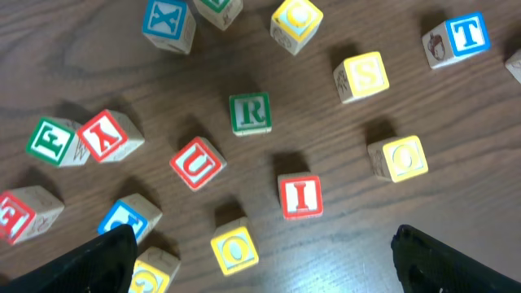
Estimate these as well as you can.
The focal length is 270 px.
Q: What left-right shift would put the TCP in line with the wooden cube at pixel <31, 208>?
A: That's 175 mm to the left.
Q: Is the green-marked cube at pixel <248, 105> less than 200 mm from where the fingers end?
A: yes
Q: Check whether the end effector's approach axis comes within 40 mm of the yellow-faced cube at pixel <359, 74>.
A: no
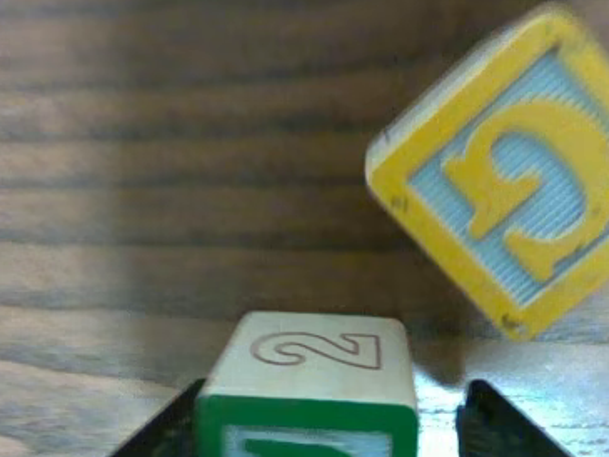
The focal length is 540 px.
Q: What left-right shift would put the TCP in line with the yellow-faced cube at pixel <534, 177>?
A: That's 25 mm to the right.
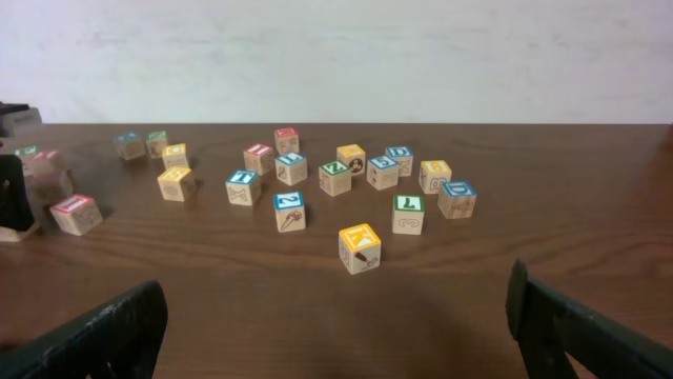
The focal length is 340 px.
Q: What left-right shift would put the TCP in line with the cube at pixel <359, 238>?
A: That's 22 mm to the right.
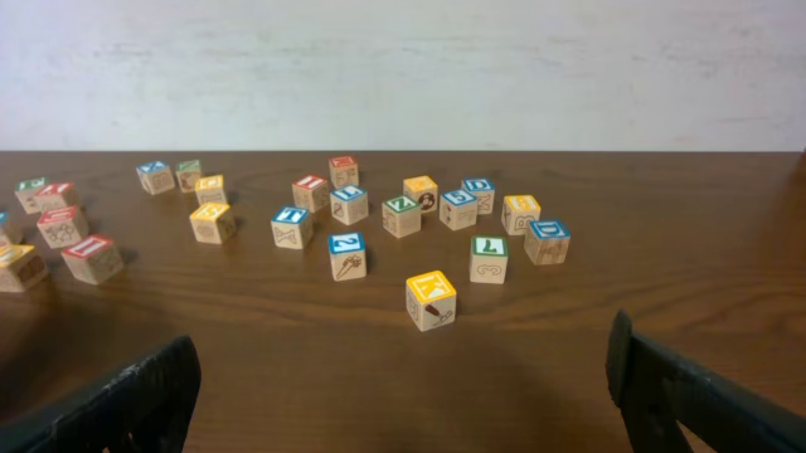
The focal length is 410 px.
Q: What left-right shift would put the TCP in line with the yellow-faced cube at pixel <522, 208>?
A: That's 122 mm to the right.
